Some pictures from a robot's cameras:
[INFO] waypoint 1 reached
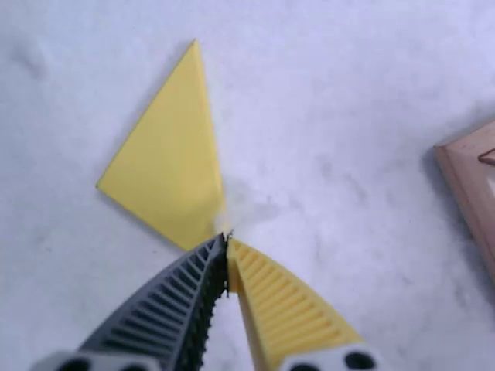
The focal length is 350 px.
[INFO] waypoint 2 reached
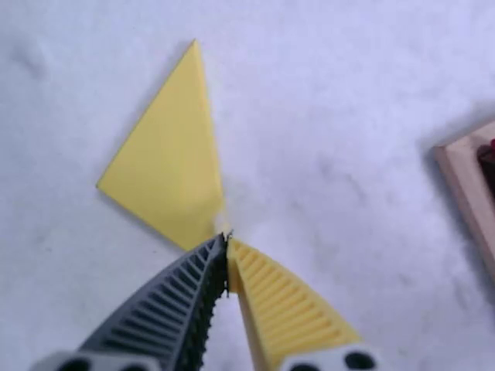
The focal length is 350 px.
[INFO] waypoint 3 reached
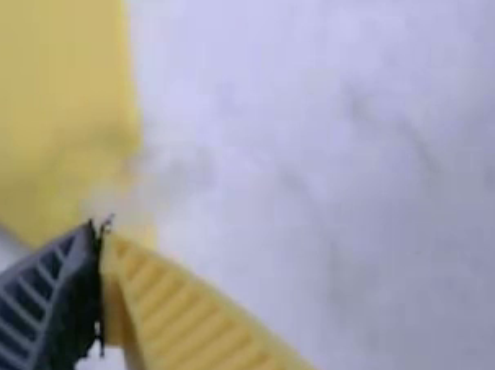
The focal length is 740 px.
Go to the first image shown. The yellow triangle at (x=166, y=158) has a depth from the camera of 0.14 m.
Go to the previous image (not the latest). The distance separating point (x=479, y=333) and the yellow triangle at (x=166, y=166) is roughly 0.15 m.
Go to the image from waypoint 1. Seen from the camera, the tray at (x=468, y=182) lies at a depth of 0.14 m.
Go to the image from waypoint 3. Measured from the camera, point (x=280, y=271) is 0.15 m away.
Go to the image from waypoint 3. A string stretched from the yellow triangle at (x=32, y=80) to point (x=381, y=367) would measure 0.09 m.
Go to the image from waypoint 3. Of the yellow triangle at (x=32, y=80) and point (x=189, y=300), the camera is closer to point (x=189, y=300).
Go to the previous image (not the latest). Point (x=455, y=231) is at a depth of 0.15 m.
